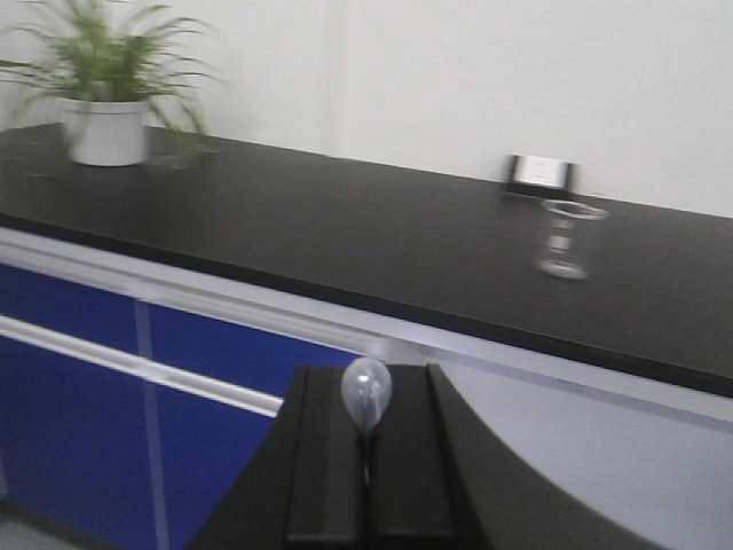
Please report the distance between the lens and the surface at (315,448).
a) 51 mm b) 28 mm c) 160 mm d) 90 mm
d) 90 mm
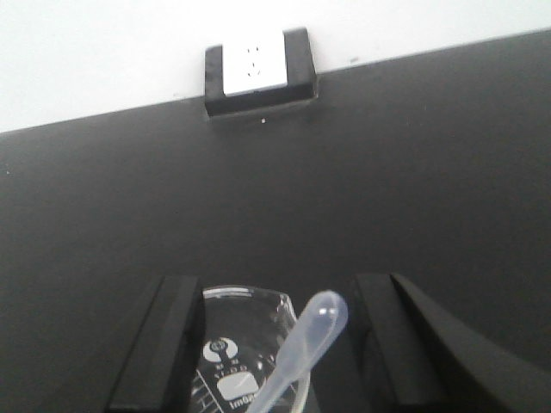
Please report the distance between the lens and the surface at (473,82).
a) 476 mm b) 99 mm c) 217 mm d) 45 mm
a) 476 mm
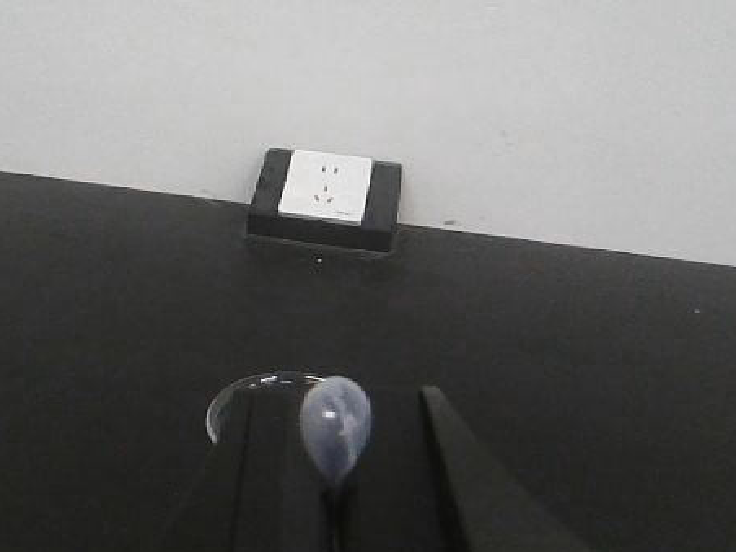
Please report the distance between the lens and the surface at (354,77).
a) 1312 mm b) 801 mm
b) 801 mm
